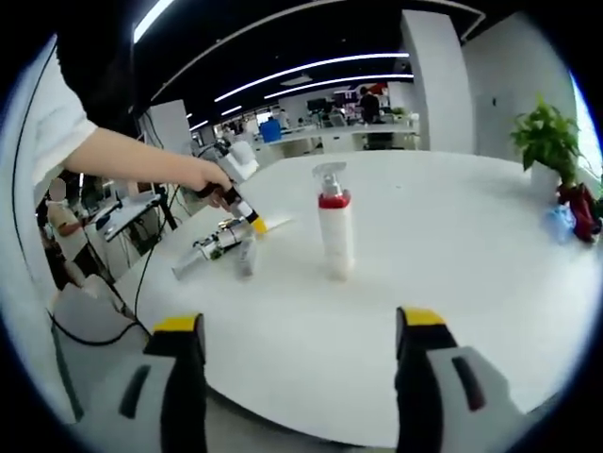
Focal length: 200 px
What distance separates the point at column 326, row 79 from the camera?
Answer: Around 456.3 cm.
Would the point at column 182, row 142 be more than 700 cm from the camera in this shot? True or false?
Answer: False.
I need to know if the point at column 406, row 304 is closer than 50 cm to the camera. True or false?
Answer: True.
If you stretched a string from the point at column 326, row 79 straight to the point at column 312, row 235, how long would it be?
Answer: Around 598.2 cm.
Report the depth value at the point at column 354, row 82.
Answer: Around 440.5 cm.
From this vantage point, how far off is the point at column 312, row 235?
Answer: Around 40.8 cm.
